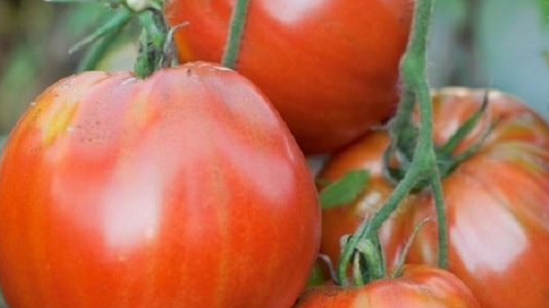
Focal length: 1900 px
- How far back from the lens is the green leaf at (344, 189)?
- It's about 51.7 cm away.
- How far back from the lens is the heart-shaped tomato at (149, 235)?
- It's about 43.2 cm away.
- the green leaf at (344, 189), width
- Around 0.7 cm across.
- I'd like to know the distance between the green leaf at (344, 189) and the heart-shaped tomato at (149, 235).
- Roughly 9.8 cm in a straight line.
